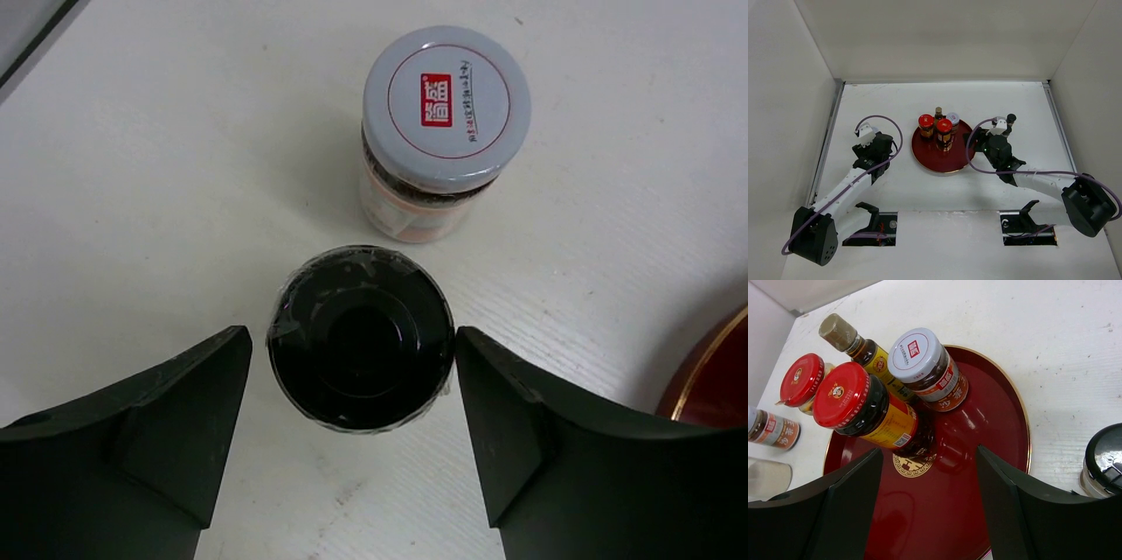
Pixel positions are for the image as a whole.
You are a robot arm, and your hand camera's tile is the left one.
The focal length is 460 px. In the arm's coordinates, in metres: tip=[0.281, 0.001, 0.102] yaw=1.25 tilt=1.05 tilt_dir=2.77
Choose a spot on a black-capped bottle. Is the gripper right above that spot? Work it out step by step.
Black-capped bottle: at (361, 338)
Where the gripper would land: (350, 337)
Error right in the picture: about 0.003 m
Error up in the picture: about -0.001 m
Picture right, in the arm's axes = (cos(yaw), sin(yaw)) = (cos(1.25), sin(1.25)) = (0.315, 0.949)
Picture up, in the arm's axes = (-sin(yaw), cos(yaw)) = (-0.949, 0.315)
Move = error right * picture right + error up * picture up = 0.003 * (0.315, 0.949) + (-0.001) * (-0.949, 0.315) = (0.002, 0.003) m
New position = tip + move = (0.281, 0.001) + (0.002, 0.003) = (0.283, 0.004) m
Length of the move = sqrt(0.002^2 + 0.003^2) = 0.004 m
Lined up (within 0.02 m)? 0.004 < 0.02, so yes
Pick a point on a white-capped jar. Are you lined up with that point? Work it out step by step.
White-capped jar: at (443, 111)
Where the gripper would land: (350, 337)
Error right in the picture: about 0.033 m
Error up in the picture: about 0.079 m
Picture right, in the arm's axes = (cos(yaw), sin(yaw)) = (cos(1.25), sin(1.25)) = (0.315, 0.949)
Picture up, in the arm's axes = (-sin(yaw), cos(yaw)) = (-0.949, 0.315)
Move = error right * picture right + error up * picture up = 0.033 * (0.315, 0.949) + 0.079 * (-0.949, 0.315) = (-0.065, 0.056) m
New position = tip + move = (0.281, 0.001) + (-0.065, 0.056) = (0.216, 0.057) m
Length of the move = sqrt((-0.065)^2 + 0.056^2) = 0.086 m
Lined up (within 0.02 m)? 0.086 >= 0.02, so no
